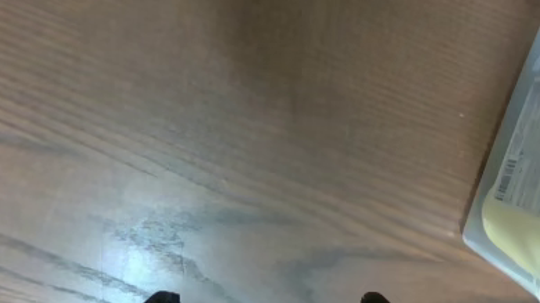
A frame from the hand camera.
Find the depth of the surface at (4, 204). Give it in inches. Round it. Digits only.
11
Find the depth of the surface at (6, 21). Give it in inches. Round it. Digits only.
10
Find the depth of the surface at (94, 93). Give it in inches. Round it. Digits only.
11
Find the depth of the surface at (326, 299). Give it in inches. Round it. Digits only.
12
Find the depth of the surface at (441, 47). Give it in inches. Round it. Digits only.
12
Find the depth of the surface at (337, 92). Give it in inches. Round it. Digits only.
11
